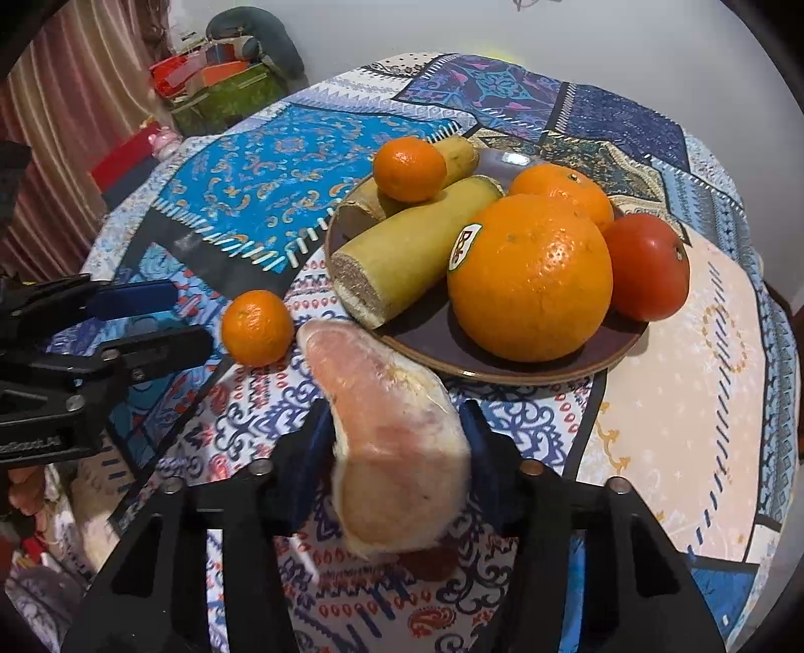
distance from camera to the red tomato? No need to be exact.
I'd estimate 0.09 meters.
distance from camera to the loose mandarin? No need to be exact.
I'd estimate 0.13 meters.
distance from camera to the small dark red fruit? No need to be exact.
I'd estimate 0.09 meters.
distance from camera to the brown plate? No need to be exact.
I'd estimate 0.11 meters.
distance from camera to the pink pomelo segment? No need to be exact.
I'd estimate 0.10 meters.
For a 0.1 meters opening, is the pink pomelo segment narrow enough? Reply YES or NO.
YES
